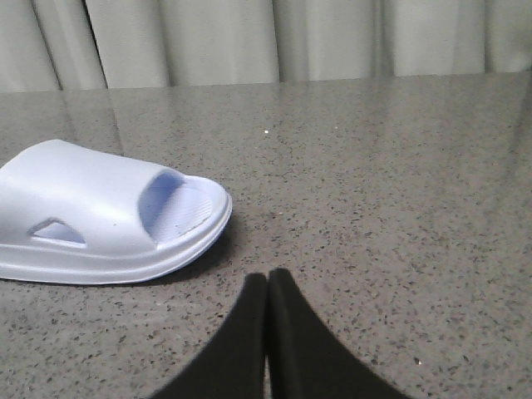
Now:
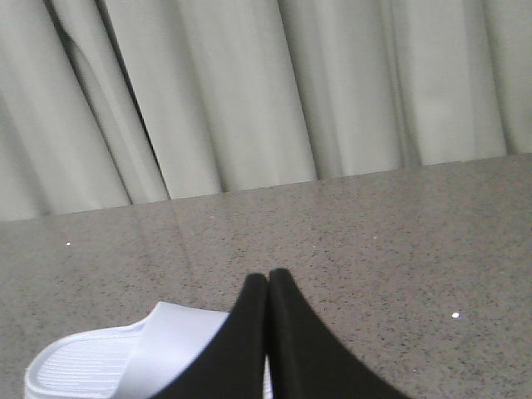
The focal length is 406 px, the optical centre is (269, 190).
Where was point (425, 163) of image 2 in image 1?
[397, 74]
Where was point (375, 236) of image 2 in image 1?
[336, 126]
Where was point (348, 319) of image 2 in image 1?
[295, 191]
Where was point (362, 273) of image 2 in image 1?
[318, 154]
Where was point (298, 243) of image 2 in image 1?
[249, 128]
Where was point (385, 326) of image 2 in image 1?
[337, 197]
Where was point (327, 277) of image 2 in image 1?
[277, 156]
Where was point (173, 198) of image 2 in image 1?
[111, 87]
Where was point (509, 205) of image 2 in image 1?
[485, 108]
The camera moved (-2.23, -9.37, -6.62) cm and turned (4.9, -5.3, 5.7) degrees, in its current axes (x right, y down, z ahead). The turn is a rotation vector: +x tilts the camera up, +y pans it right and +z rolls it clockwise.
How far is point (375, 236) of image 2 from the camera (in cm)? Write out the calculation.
Same point in image 1: (336, 126)
Lens distortion: small
With the camera's turn undone = (336, 126) rotated by (-4.9, 5.3, -5.7) degrees = (369, 152)
Shift in y = 152 - 236 = -84 px
Pixels from centre = 152 - 190 = -38 px
Depth = (focal length * move down - pixels from centre * move ahead) / shift = (406 * (-9.37) - (-38) * (-6.62)) / (-84) = (-3804.22 - 251.56) / (-84) = -4055.78 / (-84) = 48.3 cm
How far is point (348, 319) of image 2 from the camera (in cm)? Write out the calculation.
Same point in image 1: (295, 191)
Lens distortion: small
With the camera's turn undone = (295, 191) rotated by (-4.9, 5.3, -5.7) degrees = (335, 221)
Shift in y = 221 - 319 = -98 px
Pixels from centre = 221 - 190 = 31 px
Depth = (focal length * move down - pixels from centre * move ahead) / shift = (406 * (-9.37) - 31 * (-6.62)) / (-98) = (-3804.22 - (-205.22)) / (-98) = -3599 / (-98) = 36.7 cm
